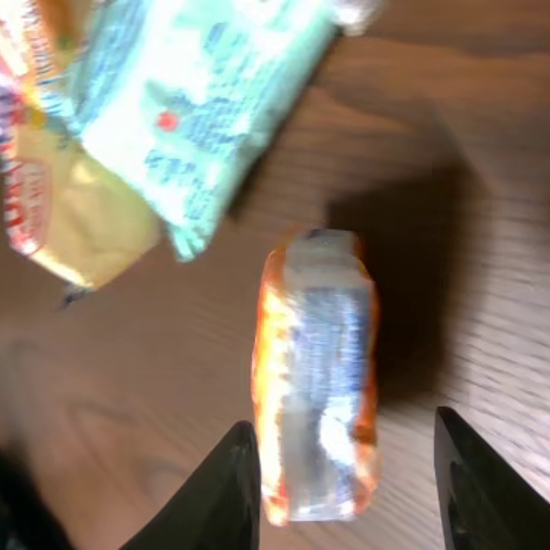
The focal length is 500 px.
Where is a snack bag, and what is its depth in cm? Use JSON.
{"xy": [312, 388], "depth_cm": 11.3}
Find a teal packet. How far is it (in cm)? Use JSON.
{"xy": [190, 75], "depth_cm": 14.9}
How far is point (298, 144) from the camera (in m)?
0.166
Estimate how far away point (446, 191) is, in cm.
13.6
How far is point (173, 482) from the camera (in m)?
0.285
